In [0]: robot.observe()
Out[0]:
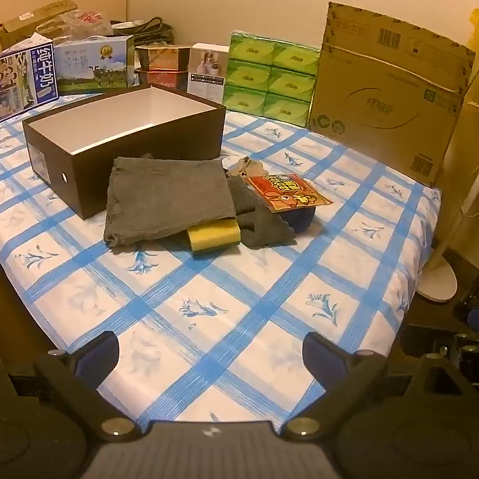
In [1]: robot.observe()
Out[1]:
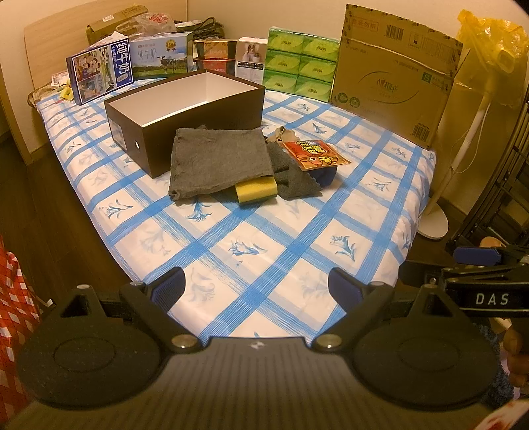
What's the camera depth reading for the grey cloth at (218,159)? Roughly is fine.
450 mm or so.
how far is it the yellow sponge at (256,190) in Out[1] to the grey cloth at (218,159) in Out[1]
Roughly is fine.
Somewhere around 98 mm.
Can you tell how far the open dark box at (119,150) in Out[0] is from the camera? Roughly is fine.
The camera is 464 mm from the open dark box at (119,150) in Out[0].
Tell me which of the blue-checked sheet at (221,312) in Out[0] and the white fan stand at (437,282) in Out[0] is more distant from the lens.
The white fan stand lies farther out.
